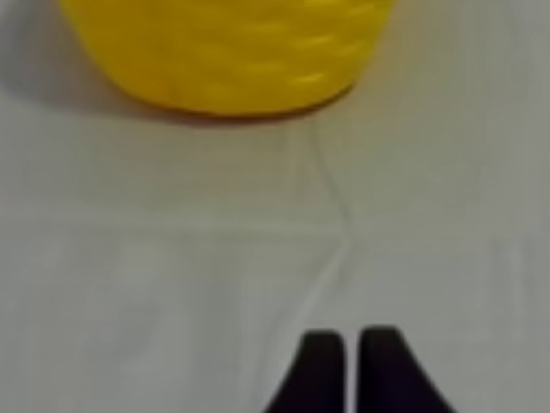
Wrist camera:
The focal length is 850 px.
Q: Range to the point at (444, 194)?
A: 38.8 cm
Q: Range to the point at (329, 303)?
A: 34.9 cm
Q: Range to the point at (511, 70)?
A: 44.7 cm
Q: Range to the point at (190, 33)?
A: 37.6 cm
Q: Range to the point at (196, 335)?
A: 34.1 cm
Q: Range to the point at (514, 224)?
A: 37.2 cm
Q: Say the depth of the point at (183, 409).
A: 31.7 cm
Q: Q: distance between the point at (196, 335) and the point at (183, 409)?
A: 3.6 cm
